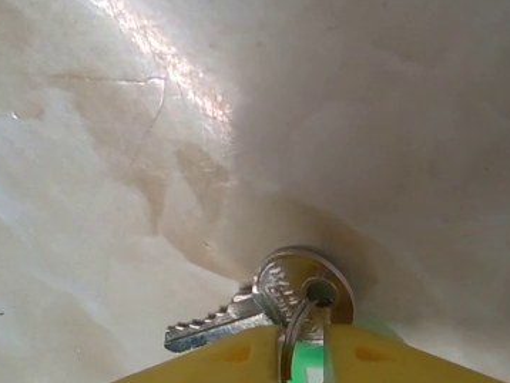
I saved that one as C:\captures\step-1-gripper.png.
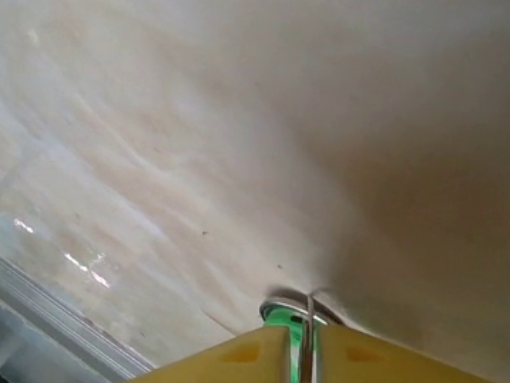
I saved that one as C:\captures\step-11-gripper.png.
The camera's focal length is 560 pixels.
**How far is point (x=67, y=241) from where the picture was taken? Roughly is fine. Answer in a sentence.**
Point (x=67, y=241) lies at roughly 163 mm from the camera.

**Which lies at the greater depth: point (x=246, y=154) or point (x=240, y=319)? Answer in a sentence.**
Of point (x=246, y=154) and point (x=240, y=319), the one farther from the camera is point (x=240, y=319).

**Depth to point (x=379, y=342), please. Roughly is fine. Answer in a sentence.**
Looking through the camera, point (x=379, y=342) is about 83 mm away.

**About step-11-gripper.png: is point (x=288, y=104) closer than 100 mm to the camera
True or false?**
true

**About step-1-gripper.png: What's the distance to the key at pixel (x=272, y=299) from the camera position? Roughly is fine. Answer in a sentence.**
The distance between the lens and the key at pixel (x=272, y=299) is 99 mm.

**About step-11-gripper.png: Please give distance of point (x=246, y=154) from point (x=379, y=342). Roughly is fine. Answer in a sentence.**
Going straight from point (x=246, y=154) to point (x=379, y=342) covers 34 mm.

